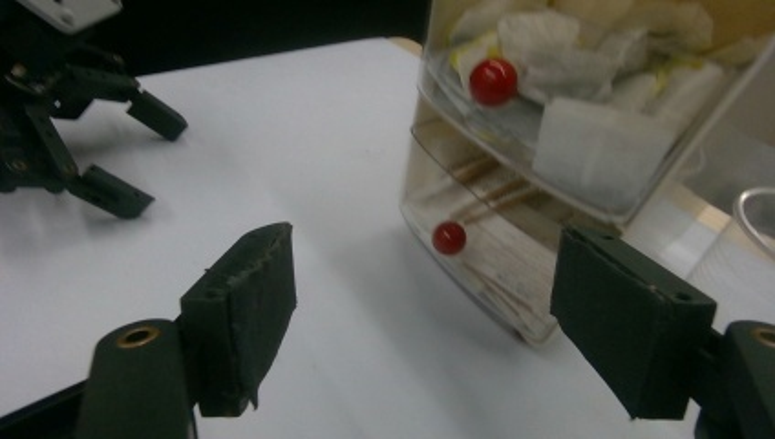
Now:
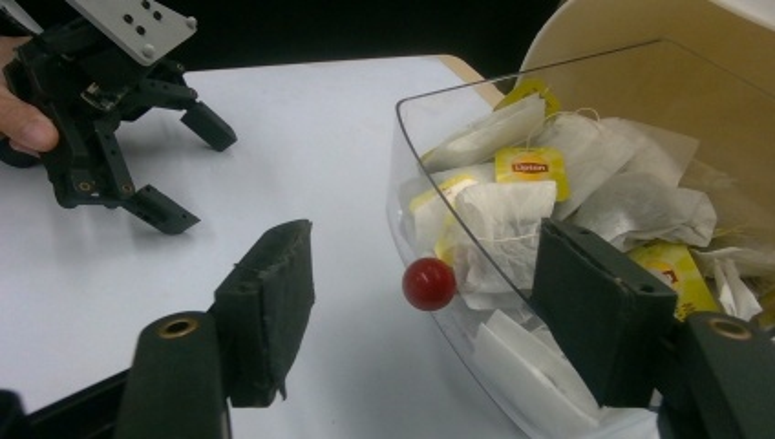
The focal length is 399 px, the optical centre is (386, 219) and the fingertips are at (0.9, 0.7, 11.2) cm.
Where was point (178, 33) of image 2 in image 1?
[101, 6]
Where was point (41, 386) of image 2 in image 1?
out of view
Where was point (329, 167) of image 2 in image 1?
[289, 142]
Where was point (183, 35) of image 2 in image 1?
[108, 9]
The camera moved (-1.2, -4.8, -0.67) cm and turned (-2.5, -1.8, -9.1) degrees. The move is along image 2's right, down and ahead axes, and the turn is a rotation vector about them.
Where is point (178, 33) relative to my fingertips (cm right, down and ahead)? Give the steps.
Same point in image 1: (101, 6)
Lens distortion: small
With the camera's turn undone = (101, 6) rotated by (2.5, 1.8, 9.1) degrees = (151, -54)
Disparity in y = -54 − 33 = -87 px
Pixels from centre = -54 − 219 = -273 px
Depth = (focal length × move down − pixels from centre × move ahead) ÷ disparity = (399 × (-4.8) − (-273) × (-0.67)) ÷ (-87) = (-1915.2 − 182.91) ÷ (-87) = -2098.11 ÷ (-87) = 24.1 cm
Right of the camera ≈ -12.7 cm
Down from the camera ≈ -11.3 cm
Offset = (right, down, depth) − fingertips = (-12.7, -11.3, 24.1) − (0.9, 0.7, 11.2) = (-13.6, -12.0, 12.9) cm
Between the fingers? no
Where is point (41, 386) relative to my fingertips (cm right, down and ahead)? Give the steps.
Same point in image 1: out of view, so can't triangulate
Estimated depth ≈ 19.5 cm
Right of the camera ≈ -17.1 cm
Down from the camera ≈ 8.3 cm
Offset = (right, down, depth) − fingertips = (-17.1, 8.3, 19.5) − (0.9, 0.7, 11.2) = (-18.0, 7.6, 8.3) cm
Between the fingers? no
